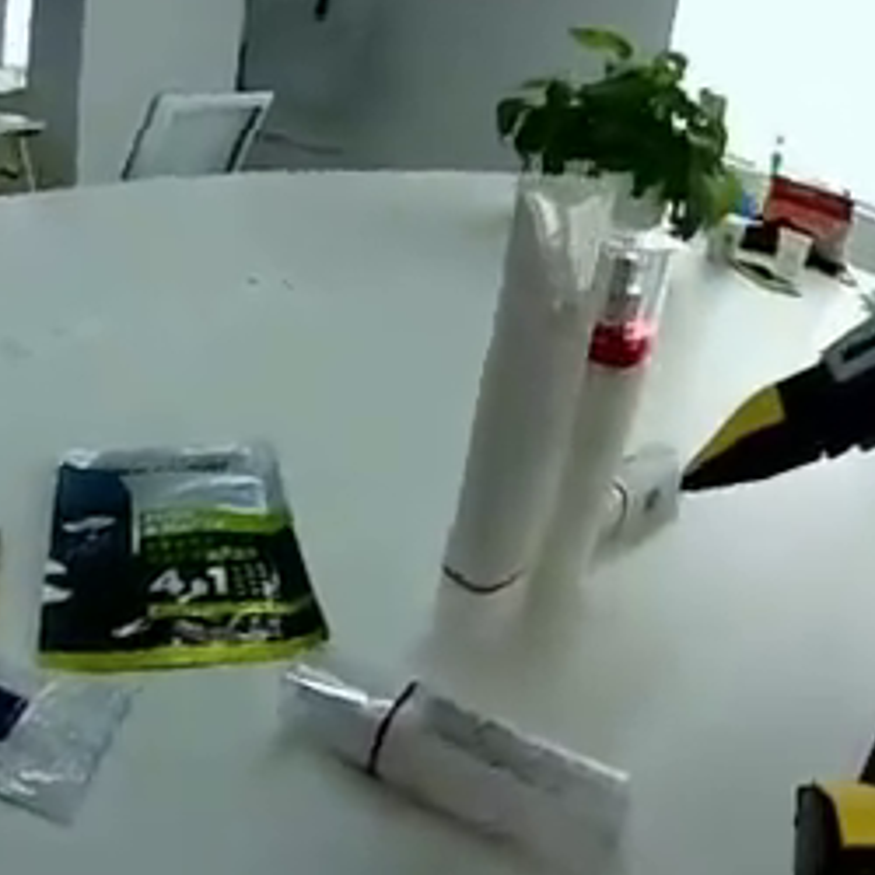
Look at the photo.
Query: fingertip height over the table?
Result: 10.6 cm
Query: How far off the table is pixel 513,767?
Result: 2.8 cm
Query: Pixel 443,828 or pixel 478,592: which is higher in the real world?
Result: pixel 478,592
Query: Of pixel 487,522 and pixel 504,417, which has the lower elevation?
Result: pixel 487,522
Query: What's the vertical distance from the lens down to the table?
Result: 21.3 cm
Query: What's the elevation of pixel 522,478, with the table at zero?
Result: 8.3 cm
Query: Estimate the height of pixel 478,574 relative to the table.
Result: 4.0 cm
